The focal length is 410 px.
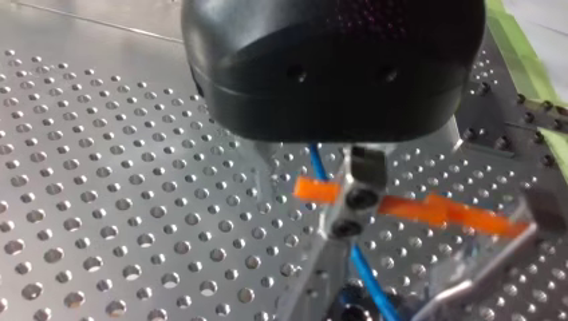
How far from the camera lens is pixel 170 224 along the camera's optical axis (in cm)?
23.5

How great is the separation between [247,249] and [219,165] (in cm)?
6.6

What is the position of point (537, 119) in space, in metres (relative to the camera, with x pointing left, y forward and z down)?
(-0.240, 0.394, -0.052)

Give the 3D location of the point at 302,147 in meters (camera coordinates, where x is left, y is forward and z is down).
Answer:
(-0.010, 0.300, -0.019)

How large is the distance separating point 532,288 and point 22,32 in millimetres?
416

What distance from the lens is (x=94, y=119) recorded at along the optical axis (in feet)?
0.909

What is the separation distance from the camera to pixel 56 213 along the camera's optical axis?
0.740 feet

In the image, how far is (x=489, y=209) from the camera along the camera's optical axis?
11.69 inches

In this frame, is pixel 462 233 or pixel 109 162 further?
pixel 462 233

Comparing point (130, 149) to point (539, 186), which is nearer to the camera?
point (130, 149)

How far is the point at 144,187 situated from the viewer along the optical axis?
0.813 ft

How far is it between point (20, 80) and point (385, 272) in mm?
280

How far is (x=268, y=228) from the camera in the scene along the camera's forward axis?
247mm

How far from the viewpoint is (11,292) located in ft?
0.632

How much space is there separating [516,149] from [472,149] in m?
0.047

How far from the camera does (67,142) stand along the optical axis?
259mm

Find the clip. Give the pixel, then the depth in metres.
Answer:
(462, 217), 0.060 metres
